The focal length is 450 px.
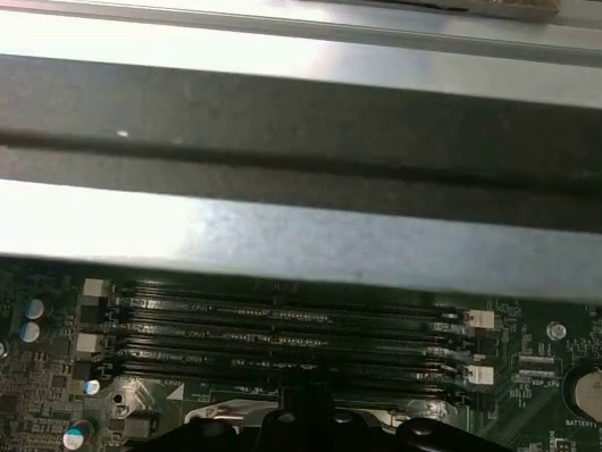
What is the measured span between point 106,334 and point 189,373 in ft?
0.118

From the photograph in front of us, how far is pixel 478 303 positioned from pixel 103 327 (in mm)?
145

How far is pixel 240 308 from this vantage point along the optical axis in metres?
0.184

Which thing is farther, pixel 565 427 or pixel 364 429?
pixel 565 427

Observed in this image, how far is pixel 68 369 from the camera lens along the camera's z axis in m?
0.176

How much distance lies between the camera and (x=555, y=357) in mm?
194

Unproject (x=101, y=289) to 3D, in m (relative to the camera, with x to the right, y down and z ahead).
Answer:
(-0.075, 0.024, 0.166)

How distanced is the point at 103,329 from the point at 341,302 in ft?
0.307

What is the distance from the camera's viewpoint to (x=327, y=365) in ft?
0.599

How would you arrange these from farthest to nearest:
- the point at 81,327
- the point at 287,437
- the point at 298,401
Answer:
the point at 81,327, the point at 298,401, the point at 287,437

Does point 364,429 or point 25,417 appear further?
point 25,417

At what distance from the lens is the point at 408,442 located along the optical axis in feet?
0.350

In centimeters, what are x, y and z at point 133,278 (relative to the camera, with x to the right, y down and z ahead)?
(-6.6, 2.1, 17.4)

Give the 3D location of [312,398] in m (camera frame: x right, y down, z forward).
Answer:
(0.003, 0.049, 0.131)

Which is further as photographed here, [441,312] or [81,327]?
[441,312]

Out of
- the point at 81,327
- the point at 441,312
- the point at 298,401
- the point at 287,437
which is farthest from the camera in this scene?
the point at 441,312

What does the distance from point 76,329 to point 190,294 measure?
46 mm

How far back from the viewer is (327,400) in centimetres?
12.9

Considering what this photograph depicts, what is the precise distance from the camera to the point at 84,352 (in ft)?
0.531

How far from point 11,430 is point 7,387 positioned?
1.7 centimetres

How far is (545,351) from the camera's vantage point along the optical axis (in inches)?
7.63

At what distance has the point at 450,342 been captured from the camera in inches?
7.25

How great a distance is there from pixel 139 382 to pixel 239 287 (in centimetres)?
5.5
